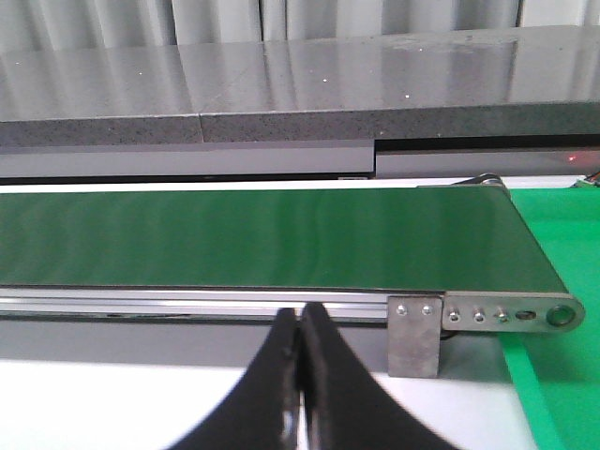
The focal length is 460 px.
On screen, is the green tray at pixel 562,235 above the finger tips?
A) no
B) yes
B) yes
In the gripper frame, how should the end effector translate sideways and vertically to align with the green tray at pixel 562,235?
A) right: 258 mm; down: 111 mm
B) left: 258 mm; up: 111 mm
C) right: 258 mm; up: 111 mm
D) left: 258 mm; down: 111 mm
A) right: 258 mm; down: 111 mm
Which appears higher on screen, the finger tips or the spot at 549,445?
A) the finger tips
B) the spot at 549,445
A) the finger tips
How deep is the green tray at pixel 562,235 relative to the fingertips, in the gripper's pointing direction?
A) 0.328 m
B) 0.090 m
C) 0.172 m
A) 0.328 m
